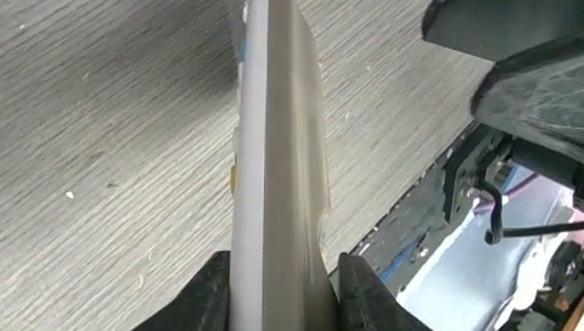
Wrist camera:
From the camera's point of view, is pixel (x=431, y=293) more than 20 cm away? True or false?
True.
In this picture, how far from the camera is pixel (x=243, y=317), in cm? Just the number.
10.8
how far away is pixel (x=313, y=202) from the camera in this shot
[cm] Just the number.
13.1
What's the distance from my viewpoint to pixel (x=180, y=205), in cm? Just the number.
22.4
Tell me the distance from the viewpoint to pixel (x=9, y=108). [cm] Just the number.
15.5
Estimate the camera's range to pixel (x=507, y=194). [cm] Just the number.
53.6
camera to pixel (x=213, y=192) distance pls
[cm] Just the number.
23.6
